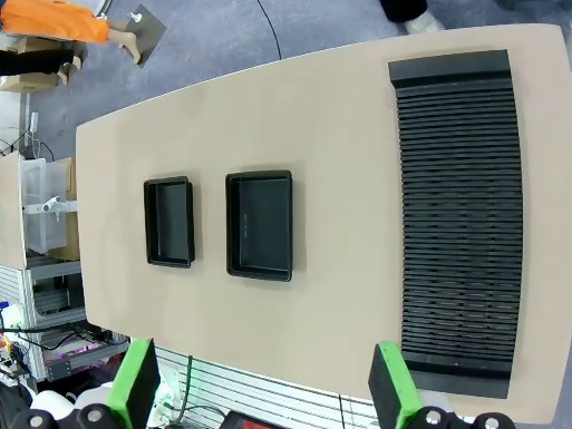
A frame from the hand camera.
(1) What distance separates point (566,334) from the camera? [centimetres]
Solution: 45.9 centimetres.
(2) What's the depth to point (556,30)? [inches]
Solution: 17.6 inches.
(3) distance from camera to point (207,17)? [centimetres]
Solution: 188.2 centimetres.
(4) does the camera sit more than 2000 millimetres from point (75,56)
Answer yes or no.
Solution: Yes.
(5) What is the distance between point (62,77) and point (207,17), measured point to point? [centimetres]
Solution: 150.9 centimetres.
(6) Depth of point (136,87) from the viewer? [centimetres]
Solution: 220.4 centimetres.
